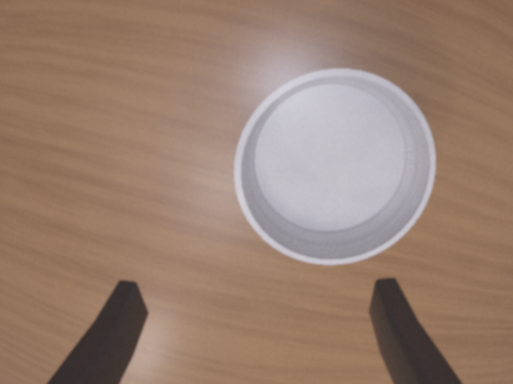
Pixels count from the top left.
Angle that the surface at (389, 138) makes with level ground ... 0 degrees
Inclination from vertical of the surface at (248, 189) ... 11 degrees
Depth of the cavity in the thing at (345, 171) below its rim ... 2.7cm
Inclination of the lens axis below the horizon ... 68 degrees
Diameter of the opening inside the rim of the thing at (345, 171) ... 10.6cm
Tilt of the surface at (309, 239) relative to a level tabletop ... 74 degrees
